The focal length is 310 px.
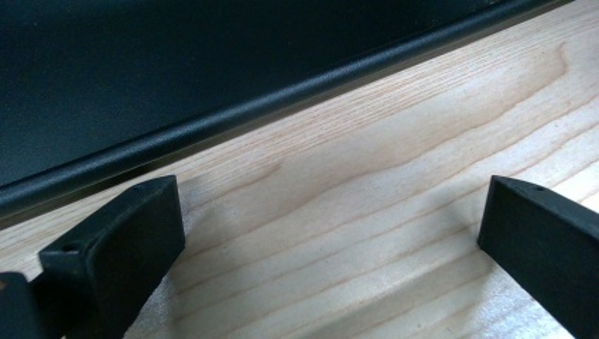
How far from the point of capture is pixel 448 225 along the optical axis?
9.2 centimetres

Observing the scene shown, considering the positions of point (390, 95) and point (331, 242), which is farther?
point (390, 95)

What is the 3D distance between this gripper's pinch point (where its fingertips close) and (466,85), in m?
0.067

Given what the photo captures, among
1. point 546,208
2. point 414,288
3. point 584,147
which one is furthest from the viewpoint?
point 584,147

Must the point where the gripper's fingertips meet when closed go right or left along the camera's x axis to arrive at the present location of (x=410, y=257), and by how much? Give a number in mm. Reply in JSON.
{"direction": "right", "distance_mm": 22}

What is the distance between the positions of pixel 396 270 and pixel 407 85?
0.069m

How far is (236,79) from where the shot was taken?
11.3 cm

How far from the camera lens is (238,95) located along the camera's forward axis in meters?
0.110

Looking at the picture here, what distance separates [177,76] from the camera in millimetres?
114

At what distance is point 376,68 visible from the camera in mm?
106

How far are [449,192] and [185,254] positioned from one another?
82mm

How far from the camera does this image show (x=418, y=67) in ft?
0.394

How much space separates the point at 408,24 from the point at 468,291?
10.3 cm

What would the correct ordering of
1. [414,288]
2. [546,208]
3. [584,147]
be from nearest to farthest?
[546,208] → [414,288] → [584,147]

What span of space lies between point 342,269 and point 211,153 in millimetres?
56

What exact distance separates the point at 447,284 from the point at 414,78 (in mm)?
75

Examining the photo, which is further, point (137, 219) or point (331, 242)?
point (331, 242)

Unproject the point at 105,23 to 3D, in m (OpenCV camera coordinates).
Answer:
(-0.081, -0.061, 0.126)

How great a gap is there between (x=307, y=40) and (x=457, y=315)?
0.107 meters

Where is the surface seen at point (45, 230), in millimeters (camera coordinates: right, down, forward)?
(-74, 18, 88)

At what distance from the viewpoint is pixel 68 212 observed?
0.091 meters

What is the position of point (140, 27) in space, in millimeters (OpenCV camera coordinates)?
(-66, -59, 125)

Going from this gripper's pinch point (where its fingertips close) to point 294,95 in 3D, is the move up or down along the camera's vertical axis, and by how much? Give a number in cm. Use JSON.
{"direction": "up", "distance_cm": 3.2}

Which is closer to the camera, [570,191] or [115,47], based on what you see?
[570,191]

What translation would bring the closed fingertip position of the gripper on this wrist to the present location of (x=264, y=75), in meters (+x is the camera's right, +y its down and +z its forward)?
(-0.023, -0.042, 0.001)

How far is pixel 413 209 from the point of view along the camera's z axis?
9.4 cm

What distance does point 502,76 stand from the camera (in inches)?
4.65
